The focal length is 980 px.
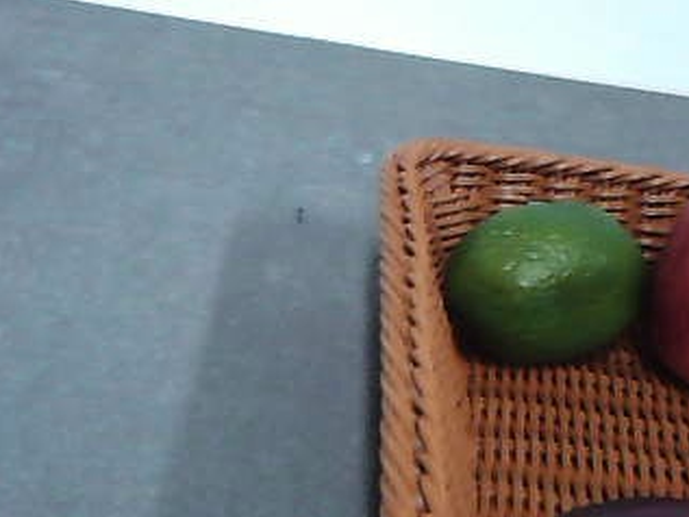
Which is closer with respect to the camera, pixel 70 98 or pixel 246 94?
pixel 70 98

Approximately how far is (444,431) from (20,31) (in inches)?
20.01

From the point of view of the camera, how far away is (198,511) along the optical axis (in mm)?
290

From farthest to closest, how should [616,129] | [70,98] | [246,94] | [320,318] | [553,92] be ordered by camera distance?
[553,92]
[616,129]
[246,94]
[70,98]
[320,318]

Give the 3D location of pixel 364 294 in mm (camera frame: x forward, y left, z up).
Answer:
(416, -8, -15)

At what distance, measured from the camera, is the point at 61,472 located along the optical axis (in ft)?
0.979

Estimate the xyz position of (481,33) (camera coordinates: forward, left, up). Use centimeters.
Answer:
(72.2, -9.9, 16.1)

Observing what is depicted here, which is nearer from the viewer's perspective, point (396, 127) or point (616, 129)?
point (396, 127)

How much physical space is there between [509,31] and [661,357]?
41.5cm

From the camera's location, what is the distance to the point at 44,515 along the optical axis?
28.1cm

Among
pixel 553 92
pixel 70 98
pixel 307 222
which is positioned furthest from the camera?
pixel 553 92

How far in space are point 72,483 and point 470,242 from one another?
153 millimetres

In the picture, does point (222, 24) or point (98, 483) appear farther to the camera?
point (222, 24)

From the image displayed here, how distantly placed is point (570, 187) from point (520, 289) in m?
0.089

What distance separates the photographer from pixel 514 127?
629 mm

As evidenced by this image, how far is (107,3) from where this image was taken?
0.728 meters

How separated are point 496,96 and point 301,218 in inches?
10.06

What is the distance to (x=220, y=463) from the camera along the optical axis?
310 mm

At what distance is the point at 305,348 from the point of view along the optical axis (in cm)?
37.4

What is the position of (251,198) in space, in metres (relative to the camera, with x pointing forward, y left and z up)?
(0.483, 0.045, 0.029)

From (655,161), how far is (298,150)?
224mm

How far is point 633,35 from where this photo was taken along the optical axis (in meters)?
0.717

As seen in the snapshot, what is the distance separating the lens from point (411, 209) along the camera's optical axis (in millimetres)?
338
